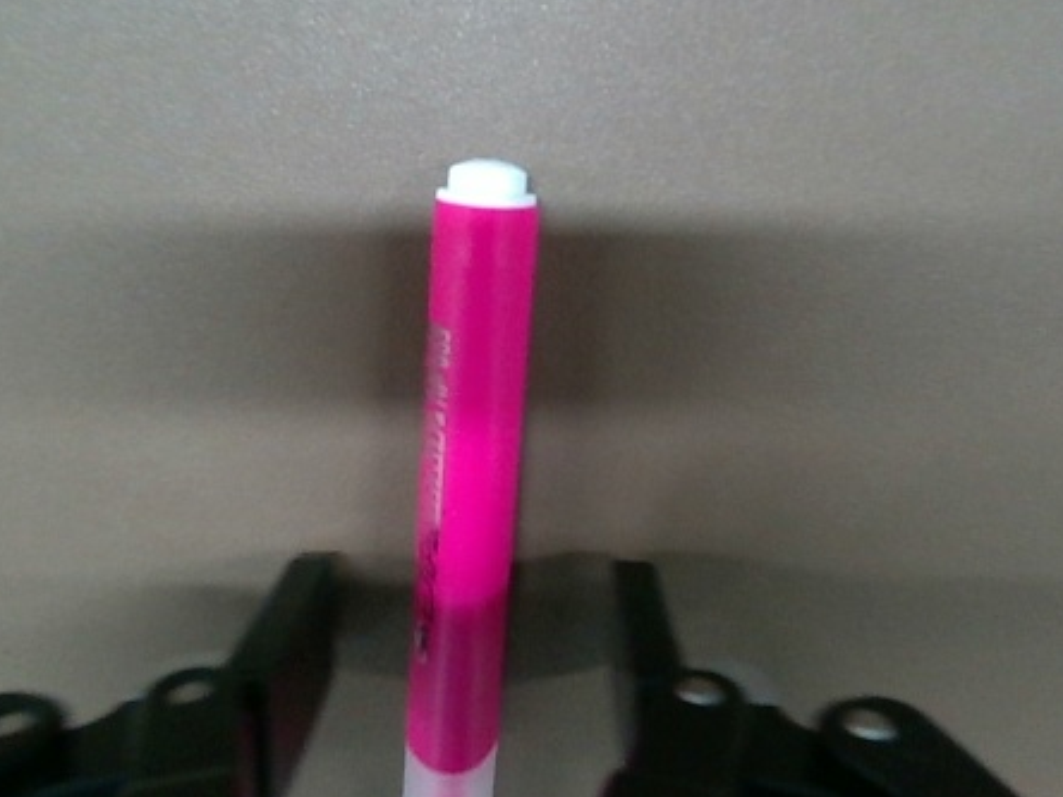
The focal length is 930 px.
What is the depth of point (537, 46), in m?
0.137
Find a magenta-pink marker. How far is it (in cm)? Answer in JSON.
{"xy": [484, 240], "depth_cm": 12.9}
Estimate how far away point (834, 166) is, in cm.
14.1
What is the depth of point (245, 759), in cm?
10.9
